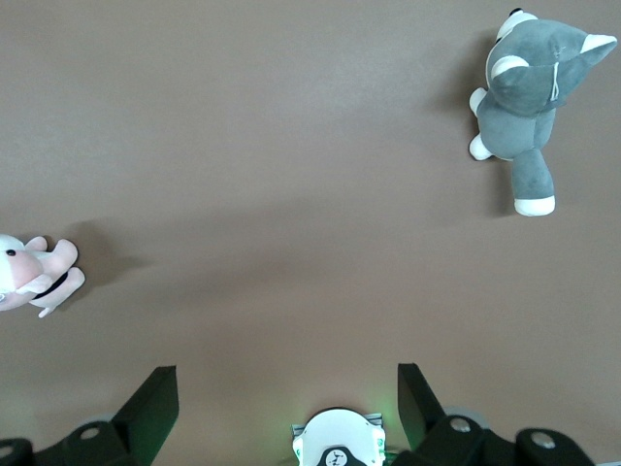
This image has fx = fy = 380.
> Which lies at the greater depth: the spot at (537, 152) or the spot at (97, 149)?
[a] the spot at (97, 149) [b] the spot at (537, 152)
[a] the spot at (97, 149)
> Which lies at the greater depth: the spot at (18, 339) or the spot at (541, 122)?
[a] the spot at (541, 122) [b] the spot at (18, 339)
[b] the spot at (18, 339)
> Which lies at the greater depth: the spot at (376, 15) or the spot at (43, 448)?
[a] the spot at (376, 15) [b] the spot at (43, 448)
[b] the spot at (43, 448)
